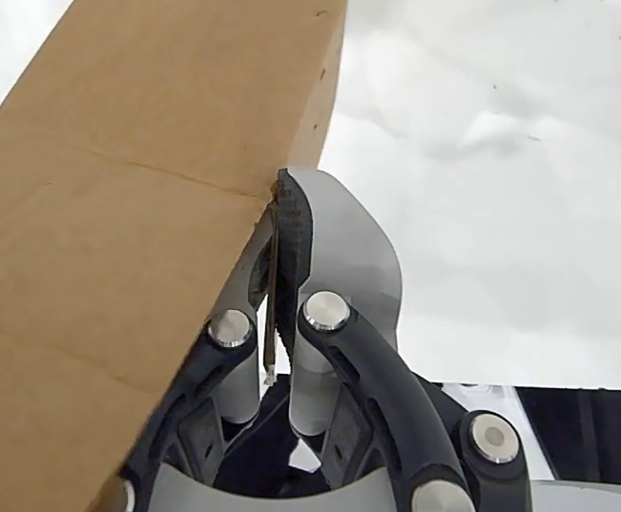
(1) How far into the scene is the surface at (x=454, y=430), counting from the camera? Use centimeters. Round it. Say it as you would aloud.
Solution: eight centimetres
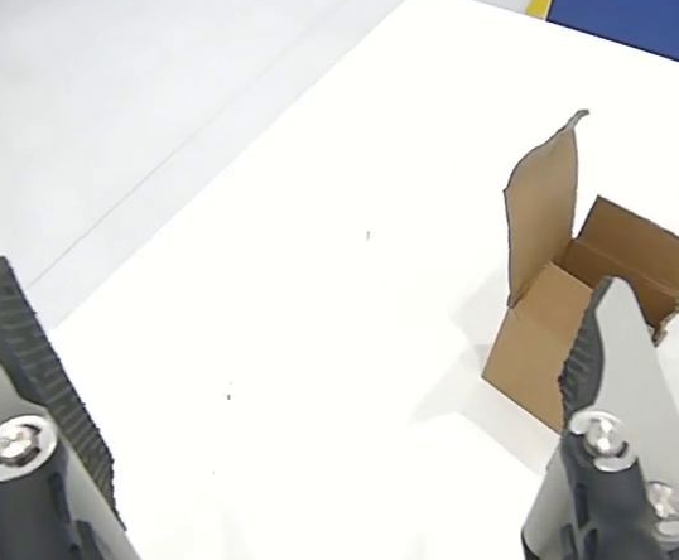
(2) How far into the scene is the surface at (x=136, y=440), counting from the camera? Use centimeters. Round it. Say it as you would aloud.
Solution: thirty-eight centimetres
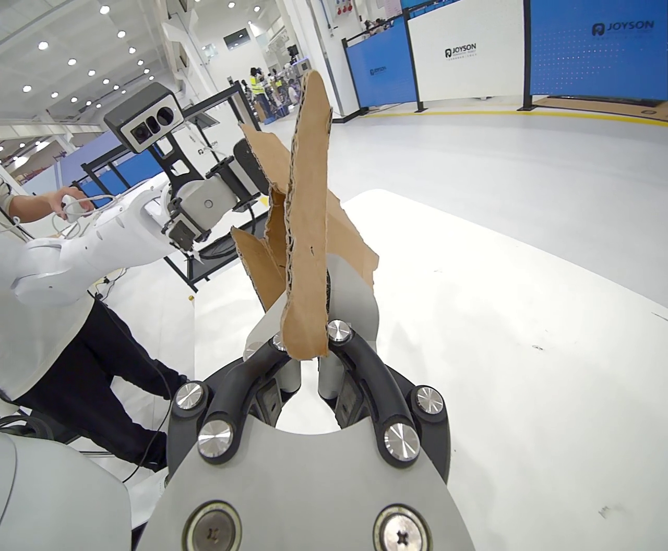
(3) How far into the scene is the carton located at (x=305, y=220), counting from the camera? Use centimeters. Round it. Say it as you would aloud.
Solution: eight centimetres
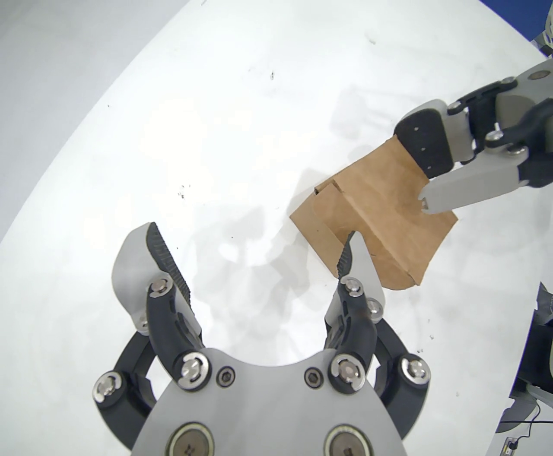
(4) How far into the scene is the carton located at (x=371, y=220), counting from the camera? Use centimeters. Round it. Say it as you would aloud.
Solution: thirteen centimetres
